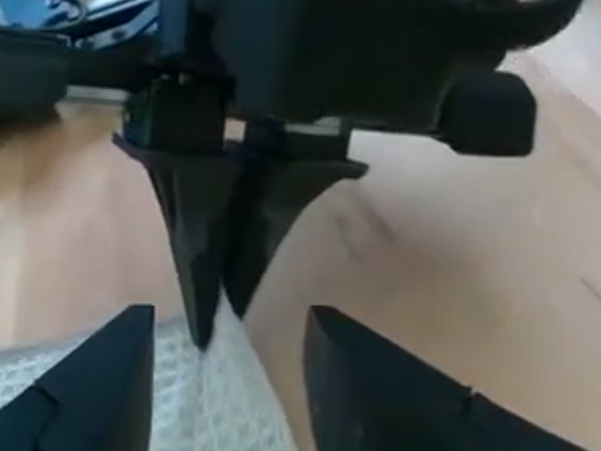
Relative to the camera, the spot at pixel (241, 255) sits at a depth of 21.9 cm.
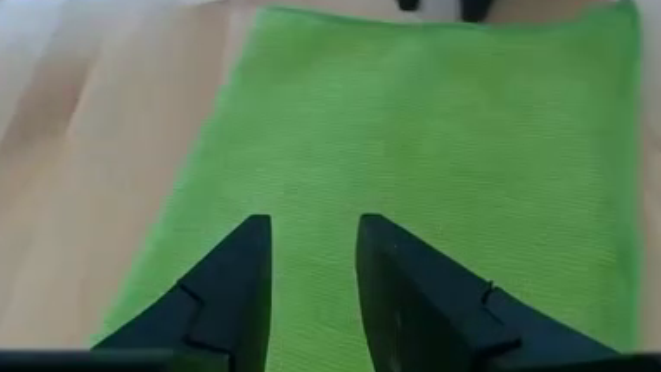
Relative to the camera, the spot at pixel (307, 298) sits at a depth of 23.5 cm.
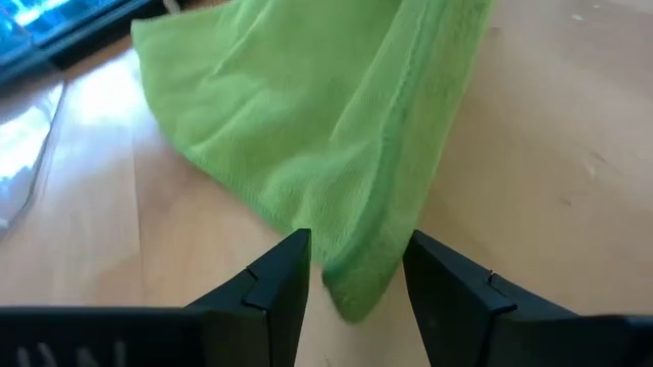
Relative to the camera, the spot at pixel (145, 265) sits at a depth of 16.8 cm.
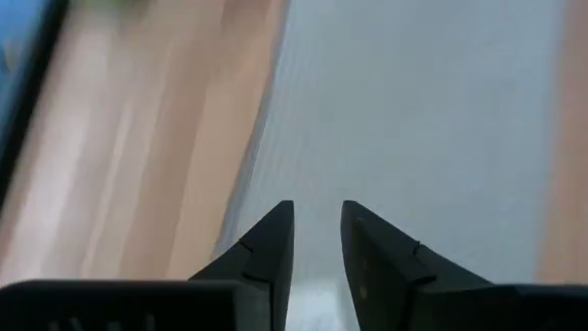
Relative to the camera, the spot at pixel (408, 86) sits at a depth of 20.2 cm.
